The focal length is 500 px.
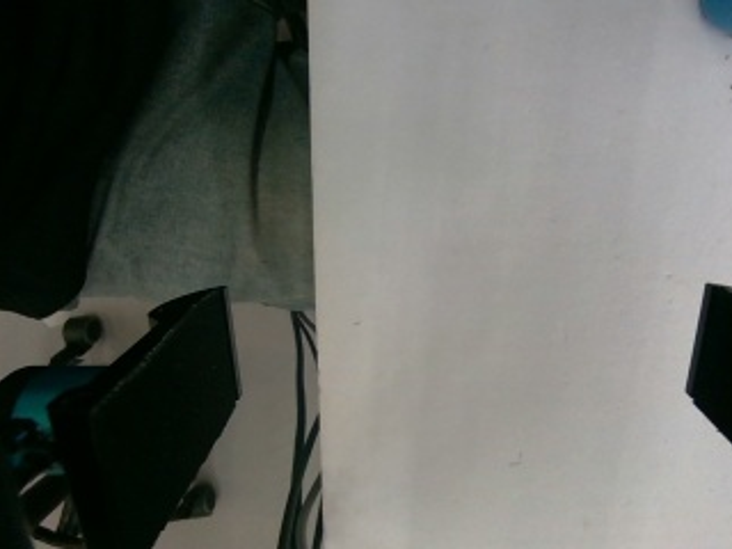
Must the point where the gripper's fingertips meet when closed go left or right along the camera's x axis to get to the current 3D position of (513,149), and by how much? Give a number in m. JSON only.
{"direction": "right", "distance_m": 0.047}

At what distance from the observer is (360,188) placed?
0.739ft

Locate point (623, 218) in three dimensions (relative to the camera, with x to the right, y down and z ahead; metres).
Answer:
(0.117, -0.026, 0.217)

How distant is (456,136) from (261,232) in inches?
7.39

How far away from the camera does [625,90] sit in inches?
8.15

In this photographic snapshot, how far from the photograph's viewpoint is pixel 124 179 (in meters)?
0.333

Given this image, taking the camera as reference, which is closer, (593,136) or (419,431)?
(593,136)

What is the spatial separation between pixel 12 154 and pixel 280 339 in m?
0.636

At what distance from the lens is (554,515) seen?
246 mm

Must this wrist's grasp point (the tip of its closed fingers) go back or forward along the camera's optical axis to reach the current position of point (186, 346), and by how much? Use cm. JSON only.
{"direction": "back", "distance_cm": 2.8}

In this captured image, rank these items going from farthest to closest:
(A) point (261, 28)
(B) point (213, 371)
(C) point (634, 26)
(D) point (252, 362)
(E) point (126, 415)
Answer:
1. (D) point (252, 362)
2. (A) point (261, 28)
3. (C) point (634, 26)
4. (B) point (213, 371)
5. (E) point (126, 415)

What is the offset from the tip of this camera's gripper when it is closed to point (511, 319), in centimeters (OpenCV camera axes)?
(5.0, 1.5, 11.9)

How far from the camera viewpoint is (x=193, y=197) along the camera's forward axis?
345 millimetres

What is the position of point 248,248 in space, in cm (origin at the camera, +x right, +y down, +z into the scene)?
(-8.3, -1.9, 36.5)

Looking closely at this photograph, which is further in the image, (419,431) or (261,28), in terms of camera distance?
(261,28)

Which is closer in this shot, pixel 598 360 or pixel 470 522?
pixel 598 360

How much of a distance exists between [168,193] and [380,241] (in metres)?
0.182

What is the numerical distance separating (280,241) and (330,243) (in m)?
0.143

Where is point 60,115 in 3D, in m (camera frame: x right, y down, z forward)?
(-0.178, -0.094, 0.307)

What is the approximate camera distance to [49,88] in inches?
11.76

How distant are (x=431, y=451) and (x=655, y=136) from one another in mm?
181

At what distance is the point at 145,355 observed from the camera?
73 millimetres

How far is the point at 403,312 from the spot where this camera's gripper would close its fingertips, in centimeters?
12.3

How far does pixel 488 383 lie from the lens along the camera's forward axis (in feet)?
0.775

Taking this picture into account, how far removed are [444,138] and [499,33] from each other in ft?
0.163

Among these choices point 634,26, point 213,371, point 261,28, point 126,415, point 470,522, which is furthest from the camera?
point 261,28

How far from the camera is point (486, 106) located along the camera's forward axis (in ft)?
0.702
